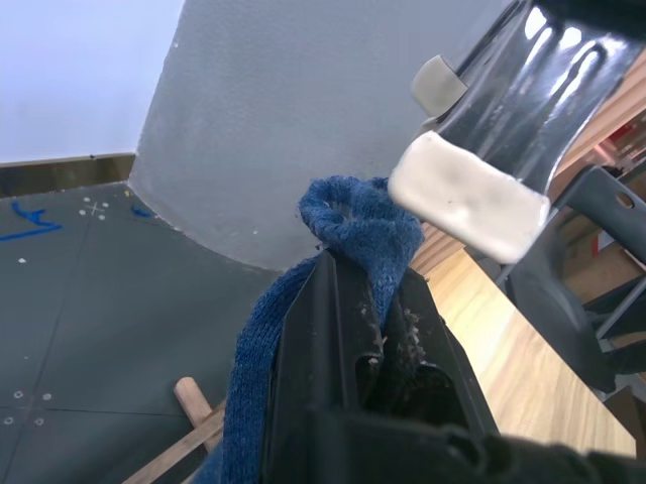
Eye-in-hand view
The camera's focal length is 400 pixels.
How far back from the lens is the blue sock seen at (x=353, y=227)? 7.9 centimetres
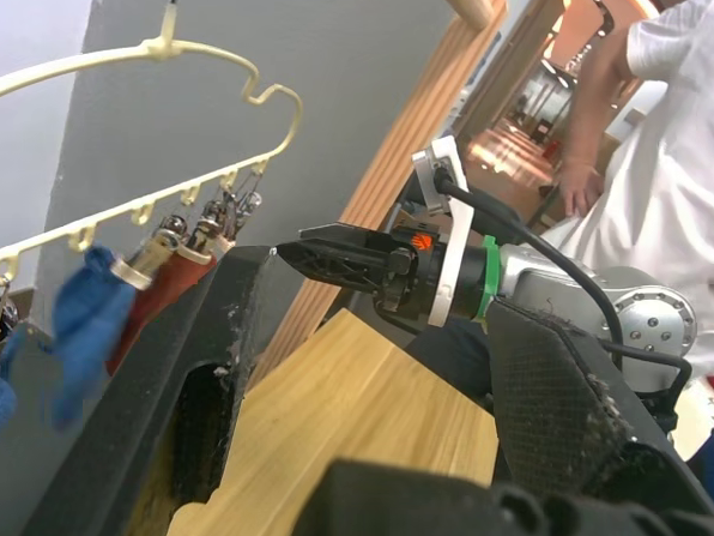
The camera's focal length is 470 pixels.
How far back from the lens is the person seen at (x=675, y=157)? 72.6 centimetres
